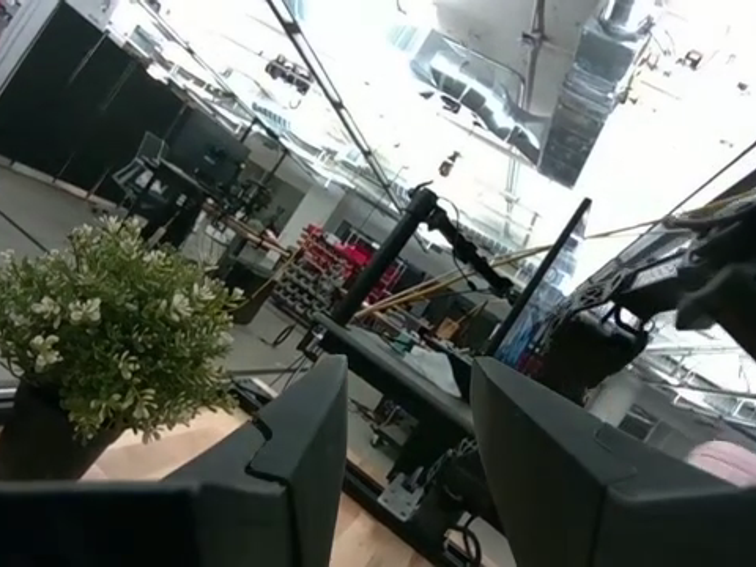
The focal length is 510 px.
Operator: so is the plant left of the tool tip or what
Robot: yes
Operator: How much more forward travel do the fingers need to be level with the plant, in cm?
Robot: 22.6 cm
